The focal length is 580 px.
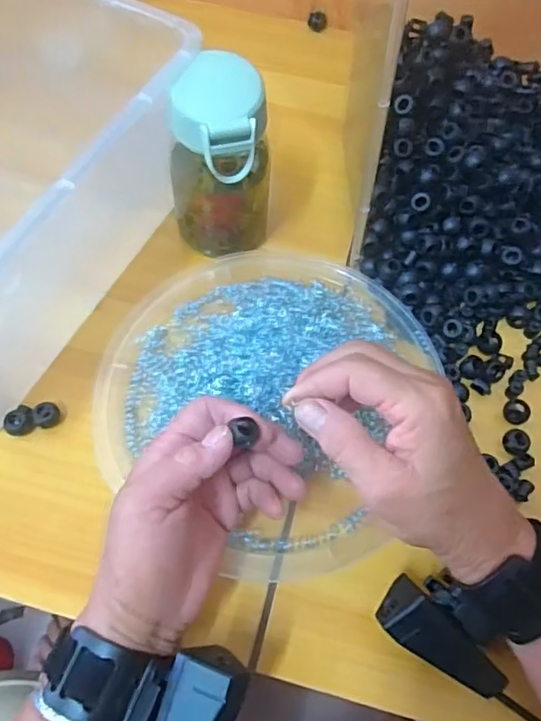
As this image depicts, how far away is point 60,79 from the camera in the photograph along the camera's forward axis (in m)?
0.523

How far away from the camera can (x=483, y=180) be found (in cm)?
45.9

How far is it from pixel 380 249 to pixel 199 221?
0.141m

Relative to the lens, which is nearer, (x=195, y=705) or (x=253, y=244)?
(x=195, y=705)

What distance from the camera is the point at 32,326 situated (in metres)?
0.372

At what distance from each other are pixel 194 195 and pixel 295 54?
33.6cm

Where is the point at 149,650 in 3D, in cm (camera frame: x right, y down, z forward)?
(-5.9, 14.2, 28.6)

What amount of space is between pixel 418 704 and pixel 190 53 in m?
0.413

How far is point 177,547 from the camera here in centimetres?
28.7

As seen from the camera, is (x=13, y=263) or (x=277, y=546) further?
(x=277, y=546)

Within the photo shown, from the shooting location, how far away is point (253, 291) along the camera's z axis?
436mm

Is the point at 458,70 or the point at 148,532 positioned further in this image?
the point at 458,70

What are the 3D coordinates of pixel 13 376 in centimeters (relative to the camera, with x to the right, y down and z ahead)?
(-16.9, 1.0, 38.4)

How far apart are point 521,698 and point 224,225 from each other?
0.355m

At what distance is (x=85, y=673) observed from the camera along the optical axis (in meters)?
0.272

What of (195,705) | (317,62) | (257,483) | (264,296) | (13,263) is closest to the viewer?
(195,705)

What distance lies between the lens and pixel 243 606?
35.8 cm

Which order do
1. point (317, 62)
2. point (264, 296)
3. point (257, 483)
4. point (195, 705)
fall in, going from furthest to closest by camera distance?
point (317, 62) → point (264, 296) → point (257, 483) → point (195, 705)

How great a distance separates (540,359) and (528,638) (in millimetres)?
218

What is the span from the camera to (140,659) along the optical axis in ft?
0.936

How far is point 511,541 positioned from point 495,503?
0.067 feet

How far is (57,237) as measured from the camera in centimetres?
34.0

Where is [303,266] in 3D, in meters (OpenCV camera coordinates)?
(0.026, -0.074, 0.458)
